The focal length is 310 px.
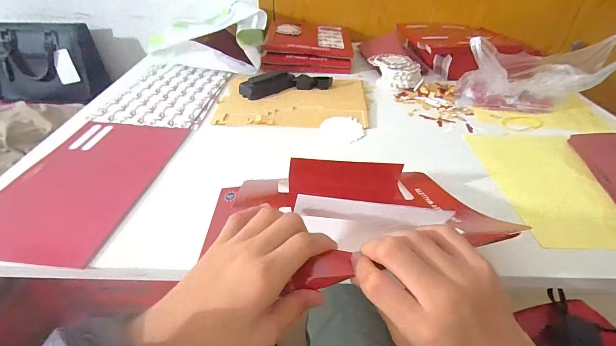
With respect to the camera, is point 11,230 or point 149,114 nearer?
point 11,230

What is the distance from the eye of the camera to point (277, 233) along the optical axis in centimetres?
21.0

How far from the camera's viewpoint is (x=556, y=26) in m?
0.845

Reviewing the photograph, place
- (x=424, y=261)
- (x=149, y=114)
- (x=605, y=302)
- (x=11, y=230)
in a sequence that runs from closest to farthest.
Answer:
(x=424, y=261) < (x=11, y=230) < (x=149, y=114) < (x=605, y=302)

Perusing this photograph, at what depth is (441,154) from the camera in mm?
463

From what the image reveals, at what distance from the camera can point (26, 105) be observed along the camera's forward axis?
0.745 metres

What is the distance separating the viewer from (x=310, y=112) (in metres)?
0.537

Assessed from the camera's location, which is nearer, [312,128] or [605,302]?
[312,128]

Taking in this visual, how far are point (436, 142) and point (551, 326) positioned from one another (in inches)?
14.38

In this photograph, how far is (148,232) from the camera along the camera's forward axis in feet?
1.164

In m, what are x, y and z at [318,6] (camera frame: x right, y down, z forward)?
(0.028, -0.452, 0.850)

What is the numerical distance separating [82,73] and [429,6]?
951 millimetres

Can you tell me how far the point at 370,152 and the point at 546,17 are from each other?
76.1 centimetres

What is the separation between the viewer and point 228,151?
1.520ft

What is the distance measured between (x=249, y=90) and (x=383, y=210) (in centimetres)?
39.7

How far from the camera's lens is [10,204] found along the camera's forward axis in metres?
0.397

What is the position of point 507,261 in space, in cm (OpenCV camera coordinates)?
(22.9, 10.2, 36.0)

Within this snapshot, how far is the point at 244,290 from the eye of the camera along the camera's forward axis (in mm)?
176

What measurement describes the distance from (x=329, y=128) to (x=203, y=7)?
58.8 cm

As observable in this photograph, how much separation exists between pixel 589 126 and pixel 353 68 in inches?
17.52

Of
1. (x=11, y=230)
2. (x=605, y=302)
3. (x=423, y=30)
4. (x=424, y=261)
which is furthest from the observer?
(x=605, y=302)

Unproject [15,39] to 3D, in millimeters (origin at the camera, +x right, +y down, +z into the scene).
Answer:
(-748, -340, 800)

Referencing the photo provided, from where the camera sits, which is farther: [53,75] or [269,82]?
[53,75]
